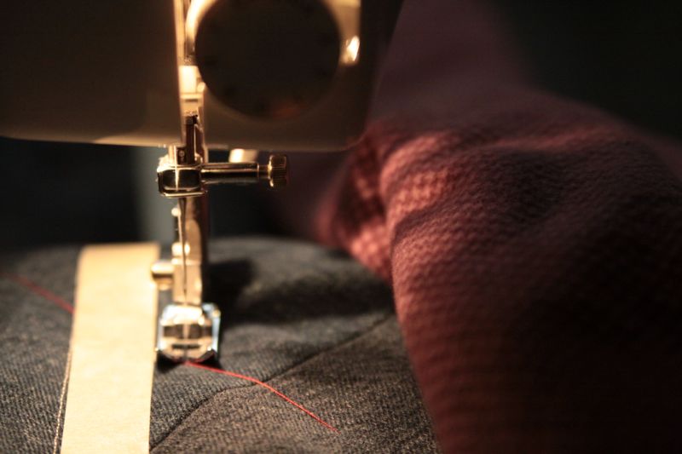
Input: the beige tape, width
(Unit: inches) Just the number.
Output: 1.0
Input: The length of the chrome metal part at (190, 244) is what (inches)? Just the number.
Output: 2.7
Input: What's the 3D distance the red thread at (265, 387) to the beige tape at (111, 351) (inches)? Just the number.
Output: 2.0
